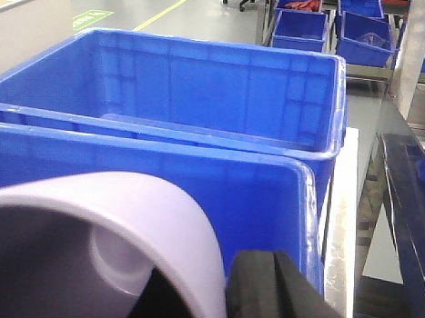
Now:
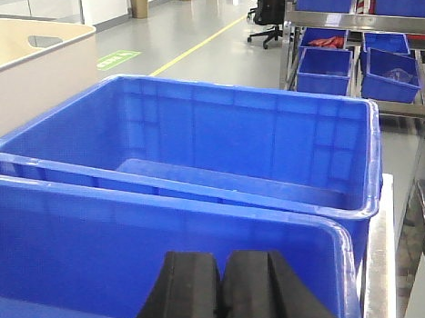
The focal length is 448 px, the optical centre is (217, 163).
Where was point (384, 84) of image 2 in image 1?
[357, 48]
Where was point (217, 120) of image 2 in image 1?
[192, 75]
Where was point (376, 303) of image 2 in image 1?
[337, 240]
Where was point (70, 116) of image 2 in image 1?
[47, 67]
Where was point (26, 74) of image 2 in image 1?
[2, 24]
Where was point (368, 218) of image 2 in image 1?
[330, 159]
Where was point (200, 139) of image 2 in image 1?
[176, 94]
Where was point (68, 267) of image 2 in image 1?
hidden
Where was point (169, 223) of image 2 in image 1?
[148, 165]
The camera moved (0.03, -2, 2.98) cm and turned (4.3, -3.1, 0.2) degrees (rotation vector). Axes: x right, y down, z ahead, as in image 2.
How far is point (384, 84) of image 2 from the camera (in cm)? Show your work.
Match in image 1: (357, 48)
Lens distortion: small
Corrected for the turn = (357, 48) rotated by (-4.3, 3.1, -0.2) degrees = (381, 81)
Parallax in x = 381 − 384 = -3 px, too small to triangulate
Depth ≈ 280.7 cm
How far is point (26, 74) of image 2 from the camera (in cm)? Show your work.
Match in image 1: (2, 24)
Lens distortion: small
Corrected for the turn = (2, 24) rotated by (-4.3, 3.1, -0.2) degrees = (35, 64)
Parallax in y = 64 − 74 = -10 px
Pixels from centre = 64 − 163 = -99 px
Depth = (focal length × move down − pixels from centre × move ahead) / parallax = (448 × (-2) − (-99) × 2.98) / (-10) = (-896 − (-295.02)) / (-10) = -600.98 / (-10) = 60.1 cm
